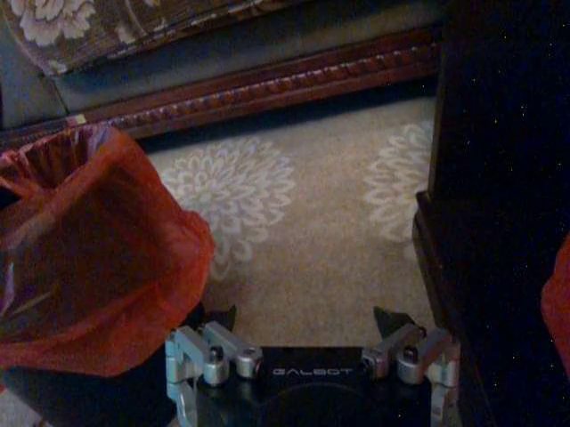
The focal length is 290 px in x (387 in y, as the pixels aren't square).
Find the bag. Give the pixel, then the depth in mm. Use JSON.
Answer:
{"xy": [89, 259], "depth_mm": 284}

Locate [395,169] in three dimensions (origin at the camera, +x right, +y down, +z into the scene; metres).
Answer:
(0.231, -0.081, 0.628)

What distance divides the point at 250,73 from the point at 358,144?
0.983ft

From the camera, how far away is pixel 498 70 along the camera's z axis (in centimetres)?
37.0

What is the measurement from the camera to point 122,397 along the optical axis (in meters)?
0.351

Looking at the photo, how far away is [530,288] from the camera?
337 millimetres

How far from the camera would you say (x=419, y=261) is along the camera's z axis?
1.519 feet

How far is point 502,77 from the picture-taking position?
0.373 m

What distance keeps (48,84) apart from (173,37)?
413 mm

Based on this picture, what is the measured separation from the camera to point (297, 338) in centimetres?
43.8

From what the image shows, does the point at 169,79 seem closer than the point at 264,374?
No

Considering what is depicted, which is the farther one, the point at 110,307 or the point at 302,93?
the point at 302,93

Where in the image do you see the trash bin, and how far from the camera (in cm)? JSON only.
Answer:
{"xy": [71, 394], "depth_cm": 32.1}

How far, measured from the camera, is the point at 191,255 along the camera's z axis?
13.90 inches

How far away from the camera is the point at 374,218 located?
1.812 ft

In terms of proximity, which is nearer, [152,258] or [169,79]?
[152,258]

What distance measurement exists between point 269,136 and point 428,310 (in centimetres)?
56.6

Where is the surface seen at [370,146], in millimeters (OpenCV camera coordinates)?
(198, -132, 700)

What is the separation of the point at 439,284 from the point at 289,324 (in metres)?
0.219
